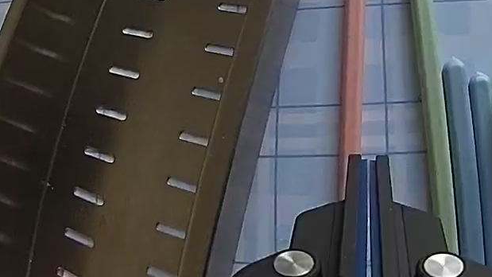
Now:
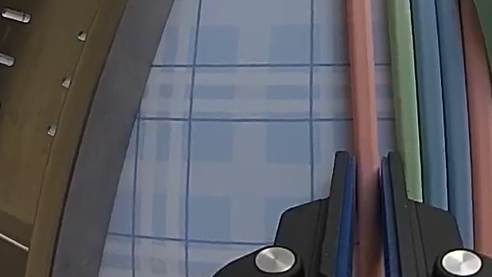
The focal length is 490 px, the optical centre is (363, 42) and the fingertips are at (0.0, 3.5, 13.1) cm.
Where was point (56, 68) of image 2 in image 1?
[138, 257]
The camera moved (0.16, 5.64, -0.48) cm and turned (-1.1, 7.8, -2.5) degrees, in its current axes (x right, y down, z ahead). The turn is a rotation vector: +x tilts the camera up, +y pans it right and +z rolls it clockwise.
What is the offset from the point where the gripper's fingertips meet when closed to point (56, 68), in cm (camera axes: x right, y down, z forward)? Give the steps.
In image 1: (138, 257)
Lens distortion: too large to triangulate
Depth ≈ 13.4 cm
Right of the camera ≈ -9.8 cm
Down from the camera ≈ 0.9 cm
From the fingertips = (right, down, depth) − fingertips = (-9.8, 0.9, 13.4) − (0.0, 3.5, 13.1) = (-9.8, -2.6, 0.3) cm
Between the fingers? no
